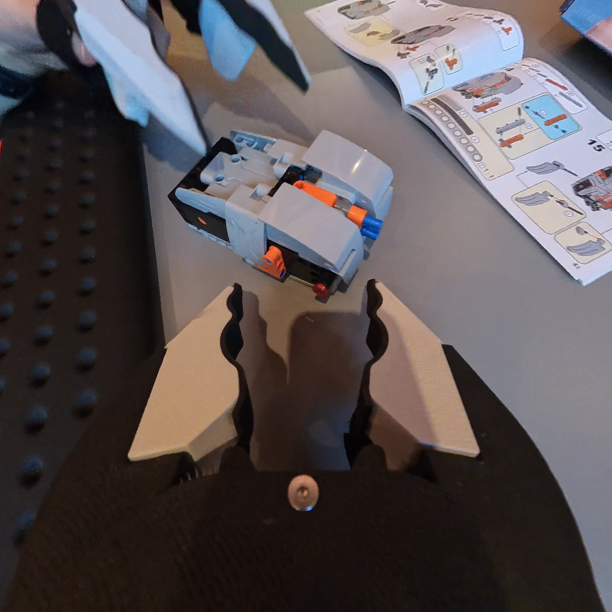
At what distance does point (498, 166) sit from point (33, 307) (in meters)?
0.309

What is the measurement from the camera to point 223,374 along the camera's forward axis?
0.080 meters

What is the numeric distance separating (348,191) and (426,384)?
10.0 centimetres

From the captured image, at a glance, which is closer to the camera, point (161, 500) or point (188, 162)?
point (161, 500)

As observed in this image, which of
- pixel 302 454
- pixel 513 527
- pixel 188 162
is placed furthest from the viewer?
pixel 188 162

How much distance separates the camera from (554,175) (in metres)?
0.188

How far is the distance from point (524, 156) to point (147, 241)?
27.5 cm

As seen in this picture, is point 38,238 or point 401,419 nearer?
point 401,419

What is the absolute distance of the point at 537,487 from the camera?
0.054 m

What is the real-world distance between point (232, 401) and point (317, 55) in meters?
0.327

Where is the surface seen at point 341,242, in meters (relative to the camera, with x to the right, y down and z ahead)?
(0.016, -0.029, 0.121)

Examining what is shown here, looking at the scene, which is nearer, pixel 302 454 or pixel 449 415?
pixel 449 415

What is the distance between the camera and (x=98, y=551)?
43mm

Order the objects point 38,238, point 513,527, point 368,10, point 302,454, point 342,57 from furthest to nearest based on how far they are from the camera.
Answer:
point 368,10, point 342,57, point 38,238, point 302,454, point 513,527

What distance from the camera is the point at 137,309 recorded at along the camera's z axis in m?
0.151

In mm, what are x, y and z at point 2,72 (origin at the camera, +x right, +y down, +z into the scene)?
(-229, -176, 203)

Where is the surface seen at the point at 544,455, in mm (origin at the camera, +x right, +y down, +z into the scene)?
(116, 72, 128)

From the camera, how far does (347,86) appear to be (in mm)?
239

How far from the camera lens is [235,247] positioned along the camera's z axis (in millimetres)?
157

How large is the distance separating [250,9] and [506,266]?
20.9 cm

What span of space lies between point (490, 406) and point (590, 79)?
0.331 metres

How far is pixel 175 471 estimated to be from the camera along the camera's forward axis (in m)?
0.057

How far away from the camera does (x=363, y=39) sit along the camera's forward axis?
0.257m
